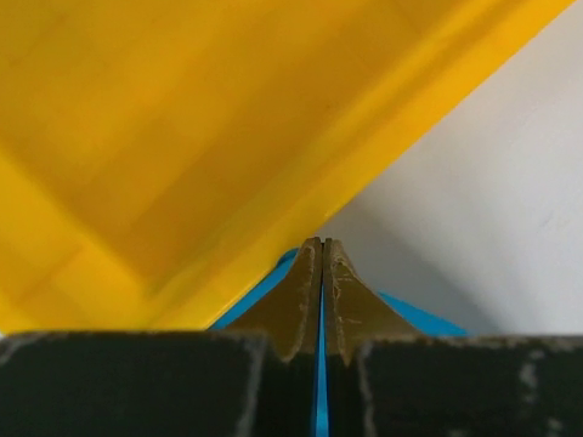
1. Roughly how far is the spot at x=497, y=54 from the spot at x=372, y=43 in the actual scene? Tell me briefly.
A string stretched from the spot at x=497, y=54 to the spot at x=372, y=43 would measure 6.5 centimetres.
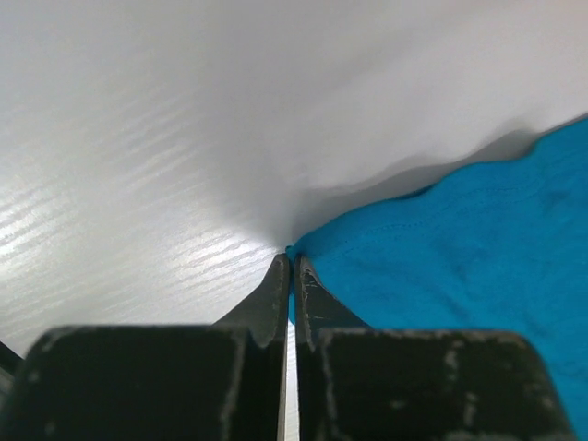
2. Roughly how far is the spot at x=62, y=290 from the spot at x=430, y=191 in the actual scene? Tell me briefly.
A string stretched from the spot at x=62, y=290 to the spot at x=430, y=191 would measure 16.5 centimetres.
